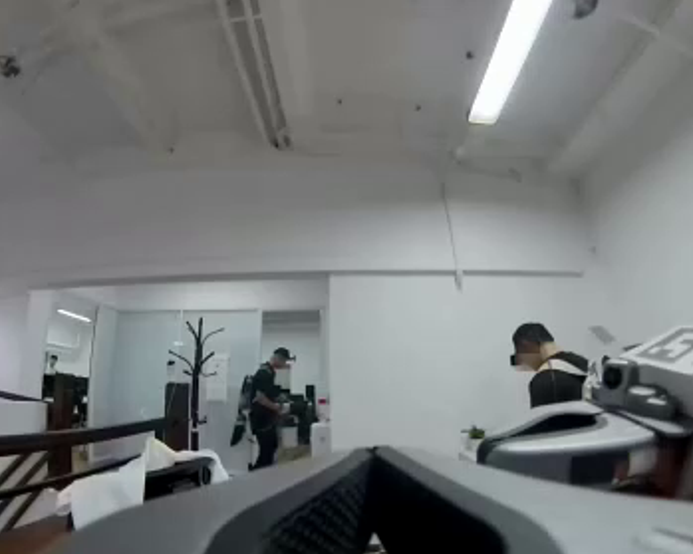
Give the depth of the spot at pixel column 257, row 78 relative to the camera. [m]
2.09
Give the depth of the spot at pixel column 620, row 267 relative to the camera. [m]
2.06
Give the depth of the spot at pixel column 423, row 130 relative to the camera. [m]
2.55
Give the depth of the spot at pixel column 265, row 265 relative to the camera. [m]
2.38
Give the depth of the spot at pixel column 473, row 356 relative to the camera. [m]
2.17
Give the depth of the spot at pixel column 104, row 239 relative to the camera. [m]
2.52
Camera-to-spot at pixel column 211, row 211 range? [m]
2.55
